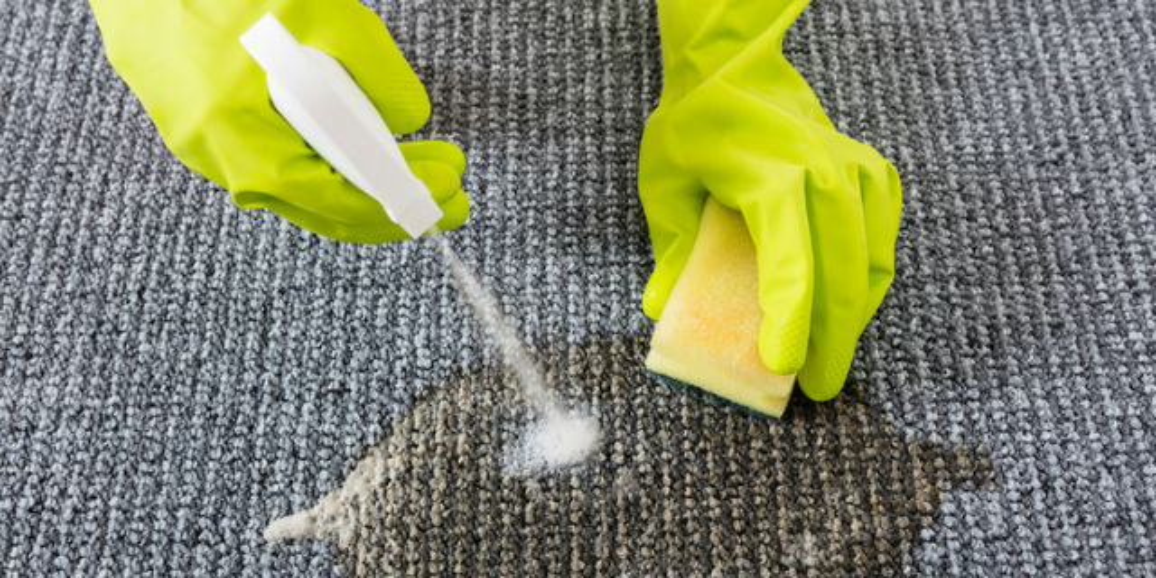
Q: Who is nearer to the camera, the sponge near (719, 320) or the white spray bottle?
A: the white spray bottle
